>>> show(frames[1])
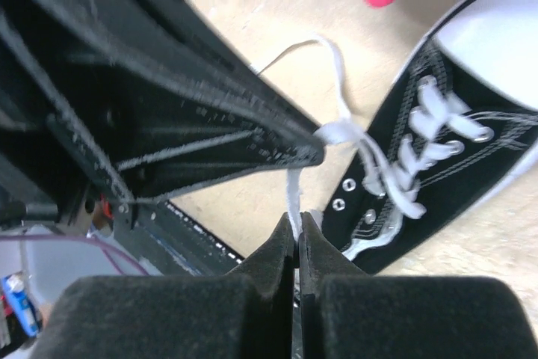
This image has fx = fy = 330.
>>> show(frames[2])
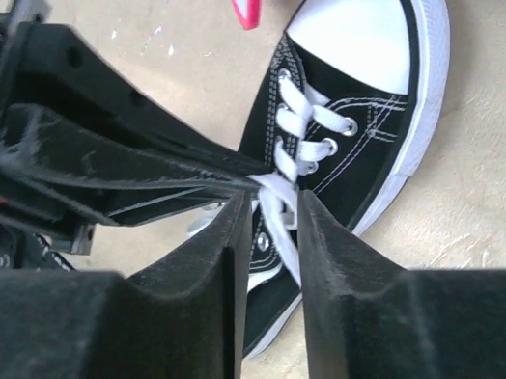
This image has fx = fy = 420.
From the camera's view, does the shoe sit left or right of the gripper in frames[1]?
right
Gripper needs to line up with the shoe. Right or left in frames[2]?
right
